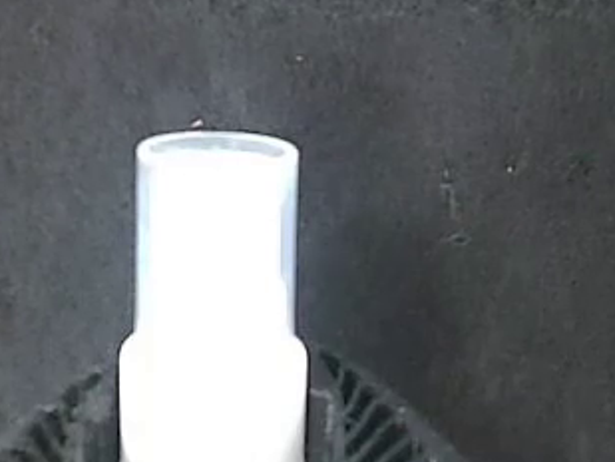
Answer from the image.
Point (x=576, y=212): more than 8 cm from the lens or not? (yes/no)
Yes

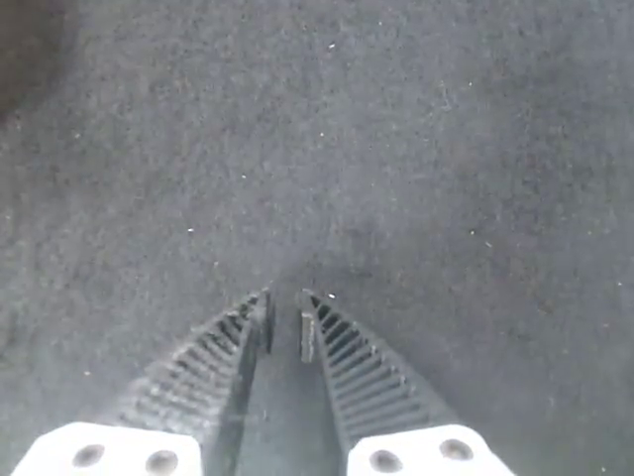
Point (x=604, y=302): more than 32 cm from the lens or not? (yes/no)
No

